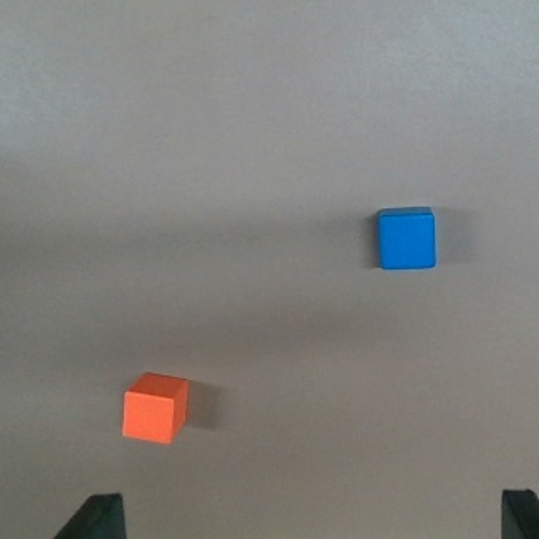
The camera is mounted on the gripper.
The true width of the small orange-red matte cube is 59 mm.
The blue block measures 50 mm across.
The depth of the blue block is 571 mm.
